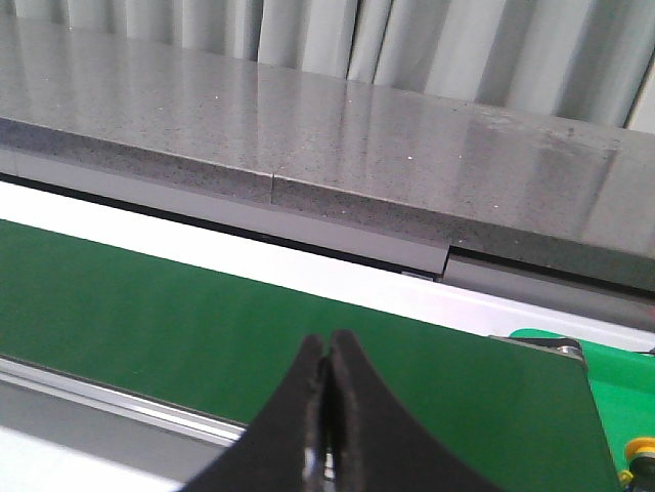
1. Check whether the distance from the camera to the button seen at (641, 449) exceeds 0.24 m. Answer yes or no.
yes
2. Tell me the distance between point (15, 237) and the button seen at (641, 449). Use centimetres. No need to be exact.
55 cm
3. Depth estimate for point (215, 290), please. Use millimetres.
432 mm
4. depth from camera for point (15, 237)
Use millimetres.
461 mm
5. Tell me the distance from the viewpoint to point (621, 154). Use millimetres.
877 mm
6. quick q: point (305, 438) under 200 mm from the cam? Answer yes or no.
yes
